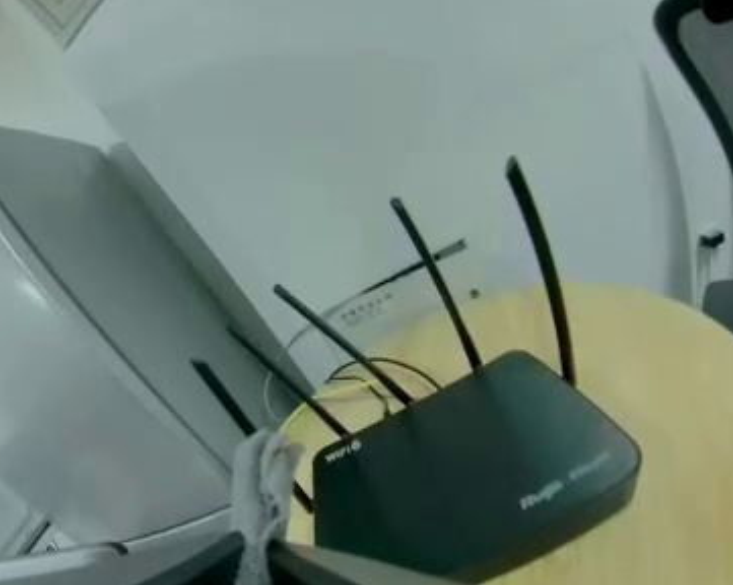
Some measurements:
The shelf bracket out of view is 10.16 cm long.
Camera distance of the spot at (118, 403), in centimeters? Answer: 29.7 cm
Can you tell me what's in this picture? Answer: A black WiFi 6 router with several upright antennas sits on a round light wood table near a pale wall, with a gripper holding a grey cloth in front of it.
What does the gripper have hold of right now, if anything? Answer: A grey cloth
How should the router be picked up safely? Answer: Hold it by its solid body rather than the thin antennas, and watch for the attached cables.
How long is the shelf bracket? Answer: 10.16 cm
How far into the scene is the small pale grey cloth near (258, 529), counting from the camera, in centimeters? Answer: 8.1 cm
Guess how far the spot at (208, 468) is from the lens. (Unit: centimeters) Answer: 35.1 cm
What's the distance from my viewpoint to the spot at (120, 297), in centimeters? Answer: 40.1 cm
